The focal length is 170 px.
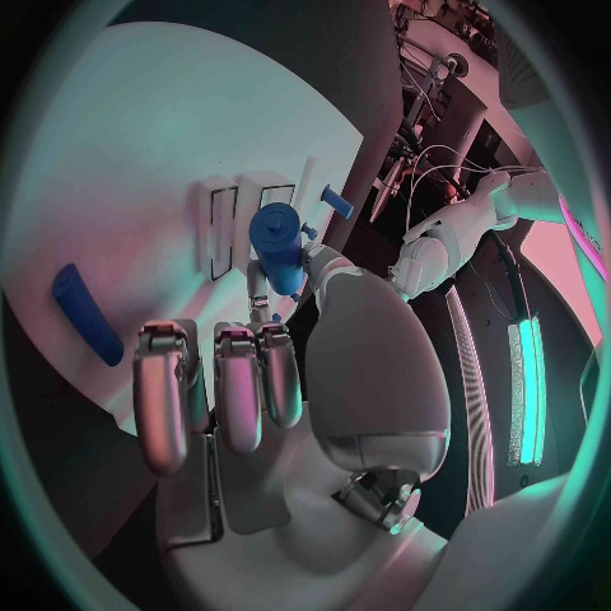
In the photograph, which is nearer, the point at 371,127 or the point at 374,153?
the point at 371,127

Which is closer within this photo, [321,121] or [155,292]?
[155,292]

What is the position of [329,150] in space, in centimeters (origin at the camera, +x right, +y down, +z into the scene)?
(3.3, -14.1, 16.5)

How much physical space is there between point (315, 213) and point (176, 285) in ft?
0.594

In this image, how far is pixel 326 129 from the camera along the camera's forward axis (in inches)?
5.41

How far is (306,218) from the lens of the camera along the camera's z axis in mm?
203

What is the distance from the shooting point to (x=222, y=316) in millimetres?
167

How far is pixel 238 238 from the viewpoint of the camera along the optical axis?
0.361 feet

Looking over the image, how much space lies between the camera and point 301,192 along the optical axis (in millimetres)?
164

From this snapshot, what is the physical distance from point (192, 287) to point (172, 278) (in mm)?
20

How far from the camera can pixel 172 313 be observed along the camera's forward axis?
0.103 m

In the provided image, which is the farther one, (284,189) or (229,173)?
(284,189)

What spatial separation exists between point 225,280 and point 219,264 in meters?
0.037

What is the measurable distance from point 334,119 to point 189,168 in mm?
151

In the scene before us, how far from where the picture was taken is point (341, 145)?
0.182m

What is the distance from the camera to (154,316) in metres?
0.089

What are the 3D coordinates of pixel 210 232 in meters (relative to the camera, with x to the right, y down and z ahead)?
(-0.052, -0.034, 0.088)

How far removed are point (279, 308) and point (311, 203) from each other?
7.49 inches

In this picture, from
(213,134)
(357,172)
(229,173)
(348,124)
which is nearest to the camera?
(213,134)

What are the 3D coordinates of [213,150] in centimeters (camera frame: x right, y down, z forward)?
(-4.7, -6.6, 7.1)

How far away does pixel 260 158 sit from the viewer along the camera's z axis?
100 mm

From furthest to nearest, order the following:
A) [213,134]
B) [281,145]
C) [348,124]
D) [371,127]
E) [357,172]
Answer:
[357,172], [371,127], [348,124], [281,145], [213,134]

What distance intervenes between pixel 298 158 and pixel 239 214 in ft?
0.257
